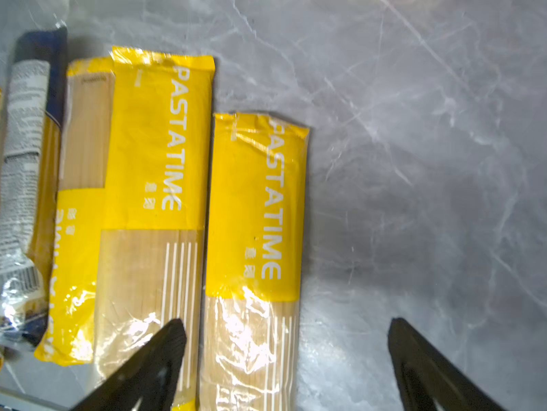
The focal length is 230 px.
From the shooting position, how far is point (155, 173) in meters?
0.205

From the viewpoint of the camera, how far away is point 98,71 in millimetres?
225

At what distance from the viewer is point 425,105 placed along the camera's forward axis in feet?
0.670

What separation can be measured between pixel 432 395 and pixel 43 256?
0.933ft

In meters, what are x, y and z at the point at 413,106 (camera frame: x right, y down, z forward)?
(0.131, -0.087, 0.206)

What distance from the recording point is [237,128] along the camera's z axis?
0.199 meters

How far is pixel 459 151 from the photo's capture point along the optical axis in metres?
0.196

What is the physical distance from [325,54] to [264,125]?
99 mm

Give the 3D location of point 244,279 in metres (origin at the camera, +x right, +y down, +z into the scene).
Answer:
(-0.022, 0.054, 0.184)

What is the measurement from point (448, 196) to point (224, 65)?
0.245 m

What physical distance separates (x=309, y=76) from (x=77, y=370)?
34.4 cm

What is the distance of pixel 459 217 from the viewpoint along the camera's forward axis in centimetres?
19.1

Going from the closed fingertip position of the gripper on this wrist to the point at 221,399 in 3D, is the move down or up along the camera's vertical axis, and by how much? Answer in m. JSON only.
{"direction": "down", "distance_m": 0.088}

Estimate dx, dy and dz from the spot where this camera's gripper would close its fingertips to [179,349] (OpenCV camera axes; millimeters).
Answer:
(-42, 7, 1)

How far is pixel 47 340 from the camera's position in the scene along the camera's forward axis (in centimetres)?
20.4

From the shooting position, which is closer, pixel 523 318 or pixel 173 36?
pixel 523 318

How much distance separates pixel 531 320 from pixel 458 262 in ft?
0.219

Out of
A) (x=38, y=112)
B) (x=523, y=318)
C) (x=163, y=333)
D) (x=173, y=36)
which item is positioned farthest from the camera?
(x=173, y=36)

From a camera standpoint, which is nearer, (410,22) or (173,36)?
(410,22)

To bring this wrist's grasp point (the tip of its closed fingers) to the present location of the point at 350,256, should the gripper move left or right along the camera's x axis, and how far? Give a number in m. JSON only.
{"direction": "right", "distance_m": 0.065}

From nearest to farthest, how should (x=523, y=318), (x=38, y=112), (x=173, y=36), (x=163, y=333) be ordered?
1. (x=163, y=333)
2. (x=523, y=318)
3. (x=38, y=112)
4. (x=173, y=36)

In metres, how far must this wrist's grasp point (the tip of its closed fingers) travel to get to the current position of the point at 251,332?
0.096

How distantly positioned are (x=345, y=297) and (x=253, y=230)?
9.7 cm

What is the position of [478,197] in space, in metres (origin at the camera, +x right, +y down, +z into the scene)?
(0.178, -0.007, 0.190)

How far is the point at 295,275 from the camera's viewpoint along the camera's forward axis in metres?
0.186

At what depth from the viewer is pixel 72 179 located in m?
0.215
